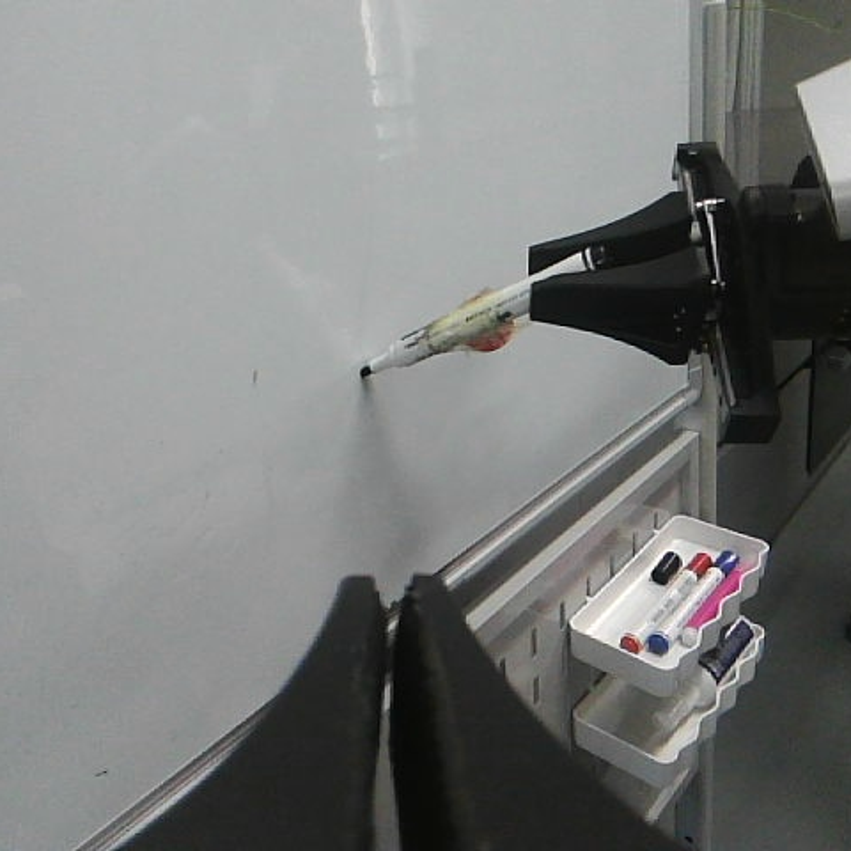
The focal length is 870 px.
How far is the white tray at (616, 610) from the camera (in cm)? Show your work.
Physical span ≈ 10.0 cm
Edge pixels: (628, 563), (716, 640)
Span in pixels = √((716 − 628)² + (640 − 563)²) = 117 px
Depth = focal length × physical span / span in pixels = 870 × 10.0 / 117 = 74.4 cm
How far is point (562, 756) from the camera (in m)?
0.074
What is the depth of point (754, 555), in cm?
74.9
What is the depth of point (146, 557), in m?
0.356
